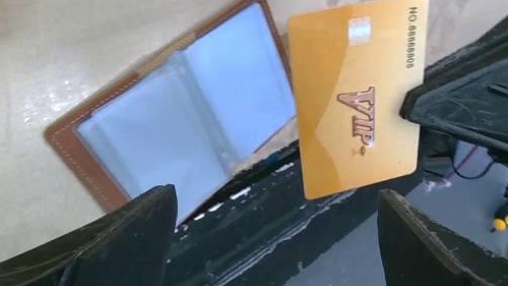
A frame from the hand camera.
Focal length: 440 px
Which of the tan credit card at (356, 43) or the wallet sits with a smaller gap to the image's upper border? The tan credit card
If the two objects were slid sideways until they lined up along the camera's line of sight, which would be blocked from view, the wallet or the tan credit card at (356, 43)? The wallet
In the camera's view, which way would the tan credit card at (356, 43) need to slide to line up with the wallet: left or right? Left
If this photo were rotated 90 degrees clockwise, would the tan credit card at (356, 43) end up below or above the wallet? Below
